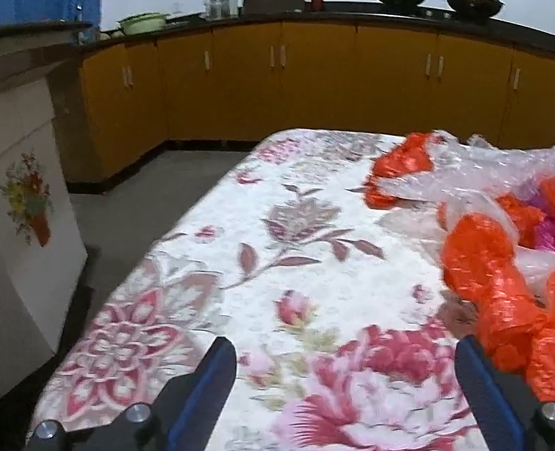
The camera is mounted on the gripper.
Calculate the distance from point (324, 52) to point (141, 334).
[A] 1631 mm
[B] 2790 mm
A
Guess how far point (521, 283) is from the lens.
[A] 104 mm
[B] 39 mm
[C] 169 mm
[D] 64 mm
C
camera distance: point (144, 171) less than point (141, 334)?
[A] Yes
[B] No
B
